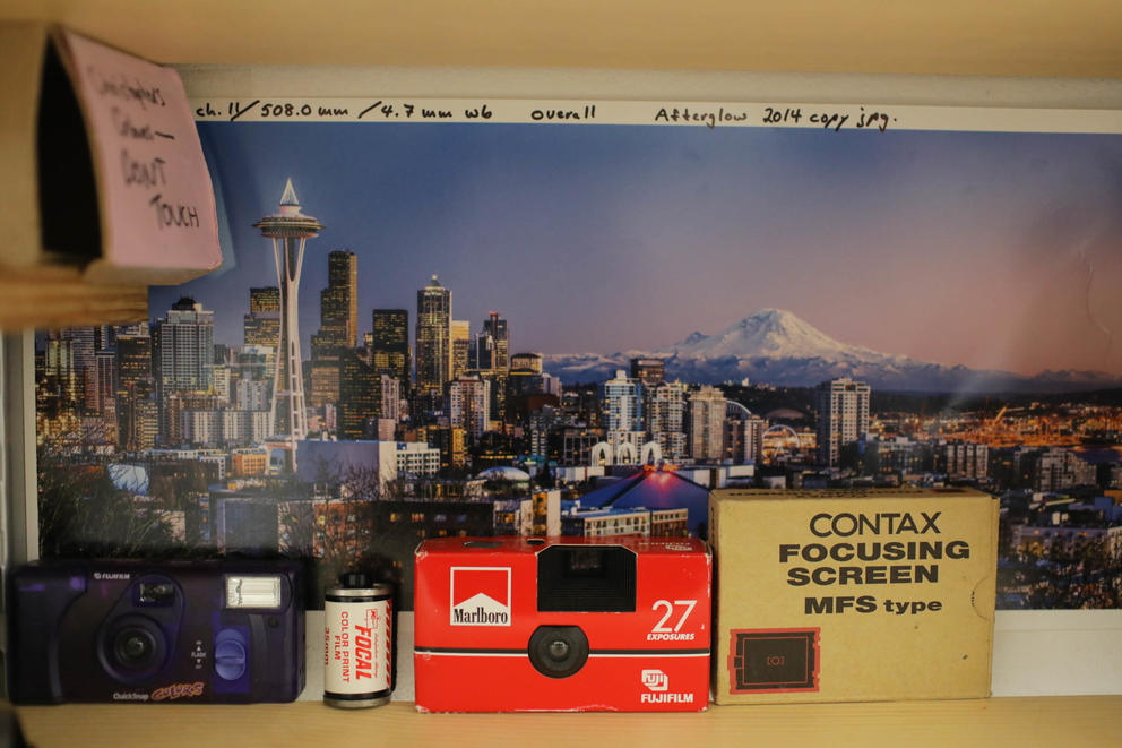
Which measures more along its longest side: the 35mm film canister or the pink sticky note? Use a full sentence. Comparing the real dimensions of the 35mm film canister and the pink sticky note, the bigger is the pink sticky note.
Figure out the length of the purple disposable camera at (155,630). [cm] Use a full sentence. The physical length of the purple disposable camera at (155,630) comes to roughly 10.8 cm.
How far away does the contax focusing screen box at (852,593) sit from the point where this was shot, in cm? Use a full sentence. Along the camera's viewing axis, the contax focusing screen box at (852,593) is 50.0 cm out.
What distance separates the pink sticky note at (144,169) from the contax focusing screen box at (852,593), in cm? Use a full sentence. A string stretched from the pink sticky note at (144,169) to the contax focusing screen box at (852,593) would measure 29.0 cm.
